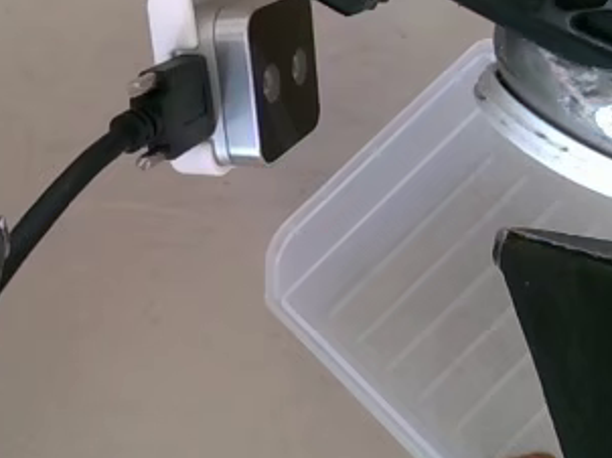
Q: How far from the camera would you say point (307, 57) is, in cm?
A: 19.2 cm
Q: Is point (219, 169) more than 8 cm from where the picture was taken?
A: Yes
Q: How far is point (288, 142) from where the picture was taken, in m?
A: 0.190 m
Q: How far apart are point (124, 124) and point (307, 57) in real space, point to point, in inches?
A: 2.0 in
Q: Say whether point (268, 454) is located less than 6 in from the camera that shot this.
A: No
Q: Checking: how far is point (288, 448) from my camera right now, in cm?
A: 26.6 cm
